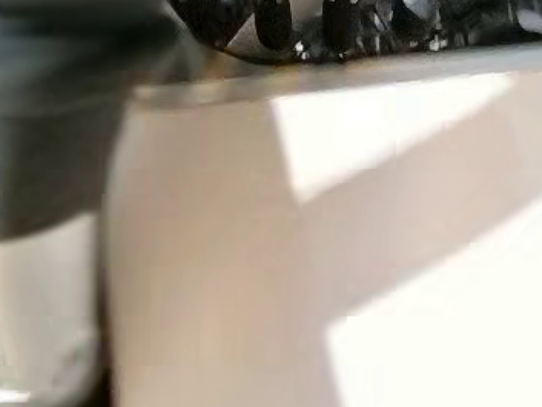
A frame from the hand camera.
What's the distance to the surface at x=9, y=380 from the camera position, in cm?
8.8 cm

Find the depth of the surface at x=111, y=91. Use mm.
61 mm

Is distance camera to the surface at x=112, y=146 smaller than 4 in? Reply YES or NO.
YES

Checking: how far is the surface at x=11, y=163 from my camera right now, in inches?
2.4 in

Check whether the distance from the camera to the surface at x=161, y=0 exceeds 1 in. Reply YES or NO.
YES

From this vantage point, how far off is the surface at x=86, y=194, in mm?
73 mm

